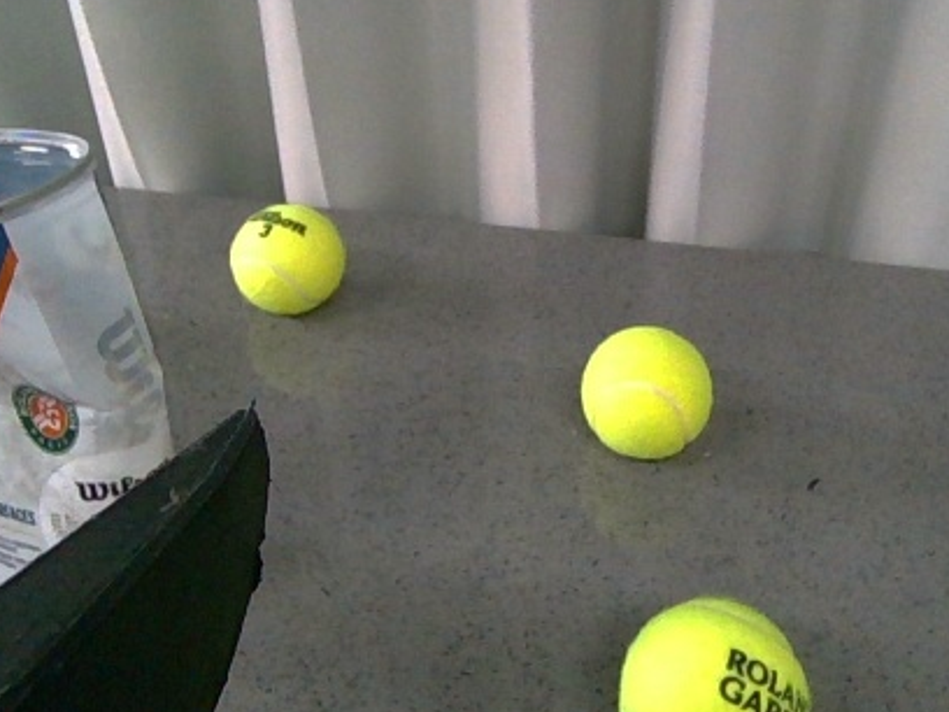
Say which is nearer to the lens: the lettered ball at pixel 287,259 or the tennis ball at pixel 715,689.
The tennis ball is closest.
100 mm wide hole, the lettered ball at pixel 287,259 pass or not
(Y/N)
Y.
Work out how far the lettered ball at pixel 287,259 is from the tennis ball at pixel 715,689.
Best guess: 36 cm.
